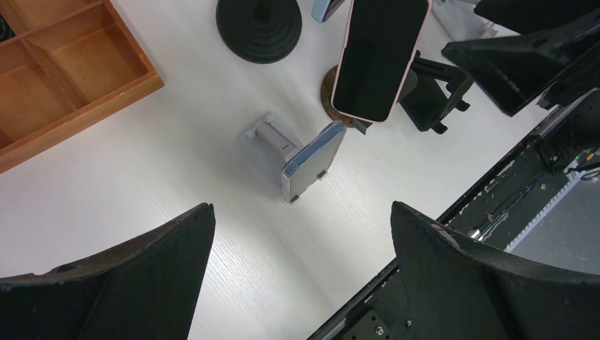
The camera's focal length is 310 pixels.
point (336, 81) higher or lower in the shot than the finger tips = higher
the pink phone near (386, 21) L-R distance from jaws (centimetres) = right: 8.2
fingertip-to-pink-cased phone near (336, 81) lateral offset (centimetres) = right: 4.1
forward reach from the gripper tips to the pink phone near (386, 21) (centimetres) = 21.6
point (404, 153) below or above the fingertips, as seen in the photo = above
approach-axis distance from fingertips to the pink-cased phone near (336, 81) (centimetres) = 23.1
